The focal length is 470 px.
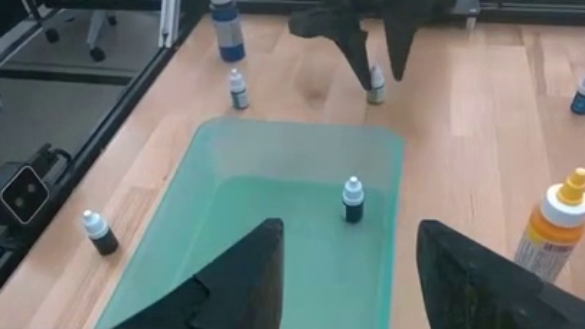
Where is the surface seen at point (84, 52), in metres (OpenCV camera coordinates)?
(-1.062, -0.570, 2.424)

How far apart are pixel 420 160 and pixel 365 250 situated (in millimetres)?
125

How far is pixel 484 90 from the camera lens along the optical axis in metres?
0.55

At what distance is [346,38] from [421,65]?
0.16 meters

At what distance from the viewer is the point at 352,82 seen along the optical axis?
583 mm

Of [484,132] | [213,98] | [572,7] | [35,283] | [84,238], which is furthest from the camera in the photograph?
[572,7]

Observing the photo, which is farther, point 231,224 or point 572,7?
point 572,7

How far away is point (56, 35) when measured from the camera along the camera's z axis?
2.60 meters

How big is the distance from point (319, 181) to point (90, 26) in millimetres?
2470

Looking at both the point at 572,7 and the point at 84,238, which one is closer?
the point at 84,238

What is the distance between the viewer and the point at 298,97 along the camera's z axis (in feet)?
1.87

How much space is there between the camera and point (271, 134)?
0.45 meters

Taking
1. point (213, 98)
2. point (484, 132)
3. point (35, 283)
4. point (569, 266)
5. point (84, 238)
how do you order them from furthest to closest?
point (213, 98)
point (484, 132)
point (84, 238)
point (35, 283)
point (569, 266)

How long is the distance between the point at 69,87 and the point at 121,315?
214.4cm

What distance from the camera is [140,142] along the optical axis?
534mm

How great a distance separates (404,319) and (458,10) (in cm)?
46.4

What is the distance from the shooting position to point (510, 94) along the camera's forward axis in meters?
0.54

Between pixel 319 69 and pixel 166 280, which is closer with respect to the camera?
pixel 166 280

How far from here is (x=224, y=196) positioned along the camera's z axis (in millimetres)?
461

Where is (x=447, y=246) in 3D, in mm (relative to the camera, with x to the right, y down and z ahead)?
(30, 16, 89)

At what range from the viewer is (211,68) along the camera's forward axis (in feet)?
2.09

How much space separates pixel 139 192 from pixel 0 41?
8.637ft

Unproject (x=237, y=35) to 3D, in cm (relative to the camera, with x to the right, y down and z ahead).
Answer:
(-7.2, -16.8, 61.6)
